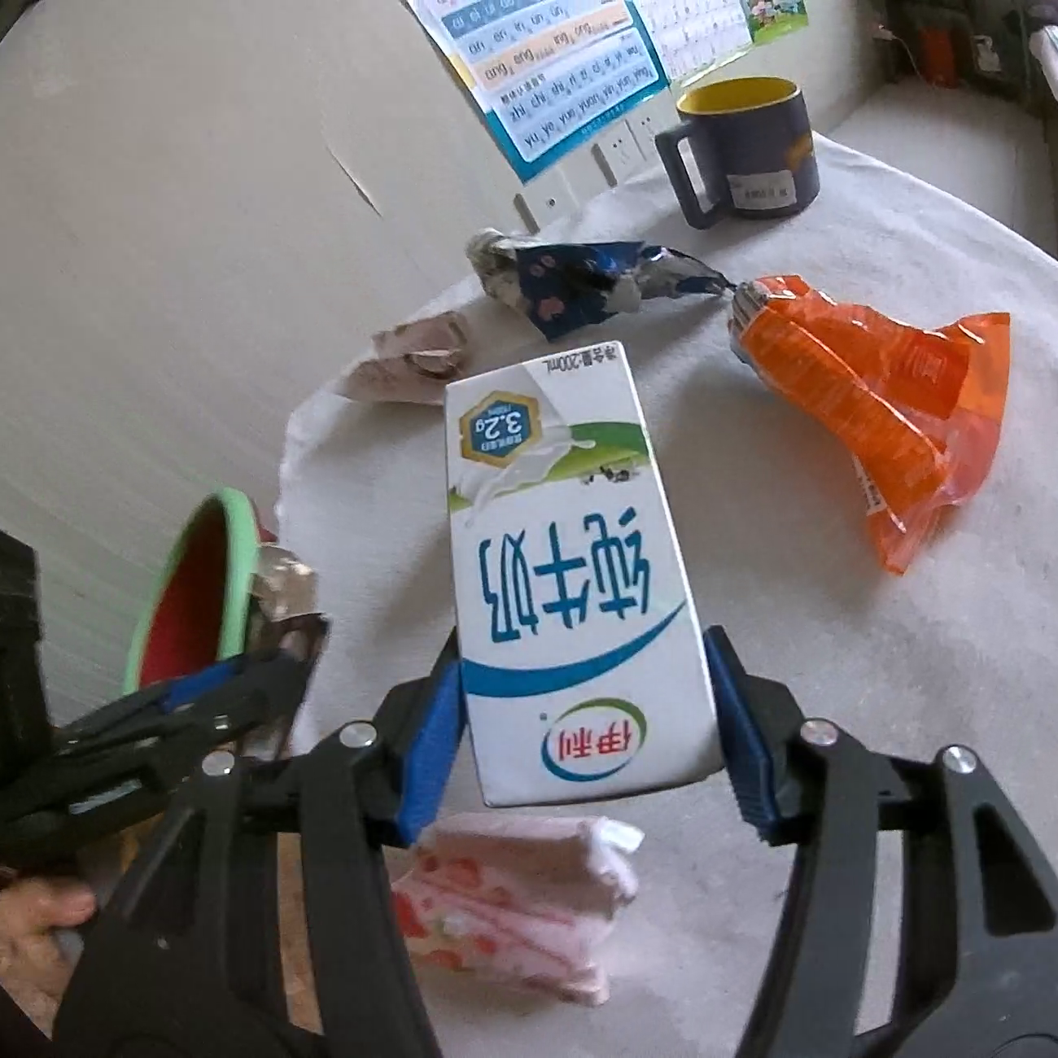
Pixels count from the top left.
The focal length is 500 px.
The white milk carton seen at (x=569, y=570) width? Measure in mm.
49 mm or so.
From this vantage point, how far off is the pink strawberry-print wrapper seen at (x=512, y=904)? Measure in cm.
Estimated at 12.5 cm.
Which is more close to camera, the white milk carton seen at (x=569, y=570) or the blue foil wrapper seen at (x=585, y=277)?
Closer: the white milk carton
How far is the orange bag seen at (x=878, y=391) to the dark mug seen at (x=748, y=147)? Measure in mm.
approx 188 mm
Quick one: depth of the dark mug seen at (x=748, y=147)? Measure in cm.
22.8 cm, roughly.
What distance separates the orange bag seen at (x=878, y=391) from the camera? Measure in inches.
Around 6.1 in.
